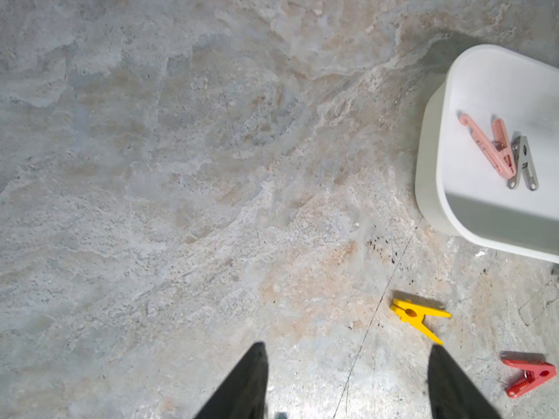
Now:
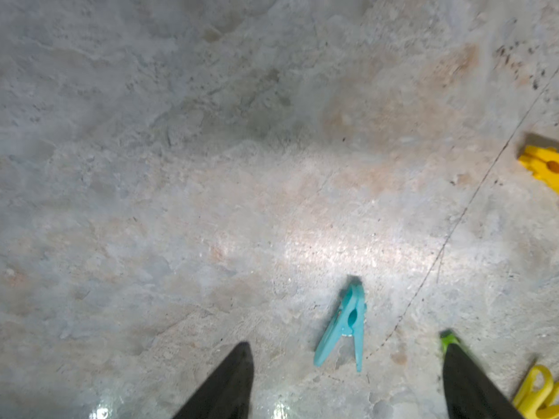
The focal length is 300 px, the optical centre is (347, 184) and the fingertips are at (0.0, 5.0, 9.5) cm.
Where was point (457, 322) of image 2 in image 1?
out of view
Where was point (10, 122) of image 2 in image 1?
[24, 303]
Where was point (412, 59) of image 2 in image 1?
[317, 249]
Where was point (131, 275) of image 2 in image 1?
out of view
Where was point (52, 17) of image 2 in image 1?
[83, 232]
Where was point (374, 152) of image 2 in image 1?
[295, 310]
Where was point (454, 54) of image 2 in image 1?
[343, 245]
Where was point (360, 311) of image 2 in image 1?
out of view
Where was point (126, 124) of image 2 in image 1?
[117, 300]
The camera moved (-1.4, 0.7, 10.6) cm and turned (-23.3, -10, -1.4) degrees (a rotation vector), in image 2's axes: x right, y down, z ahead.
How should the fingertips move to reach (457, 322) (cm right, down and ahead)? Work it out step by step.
In image 1: out of view, so can't triangulate
Depth ≈ 20.5 cm
Right of the camera ≈ 7.5 cm
Down from the camera ≈ 8.9 cm
Offset = (right, down, depth) - fingertips = (7.5, 8.9, 20.5) - (0.0, 5.0, 9.5) = (7.5, 3.9, 11.0) cm
Would closing now pinch that exact spot? no
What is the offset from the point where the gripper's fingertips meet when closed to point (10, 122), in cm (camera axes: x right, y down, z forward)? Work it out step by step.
In image 1: (24, 303)
Lens distortion: small
Corrected for the turn = (24, 303) rotated by (23.3, 10, 1.4) degrees = (133, 162)
Shift in x = 133 - 10 = 123 px
Pixels from centre = 133 - 347 = -214 px
Depth = (focal length · move right - pixels from centre · move ahead) / shift = (300 · (-1.4) - (-214) · 10.6) / 123 = (-420 - (-2268.4)) / 123 = 1848.4 / 123 = 15.0 cm
Right of the camera ≈ -16.9 cm
Down from the camera ≈ -2.9 cm
Offset = (right, down, depth) - fingertips = (-16.9, -2.9, 15.0) - (0.0, 5.0, 9.5) = (-16.9, -7.9, 5.5) cm
Would closing now pinch that exact spot? no
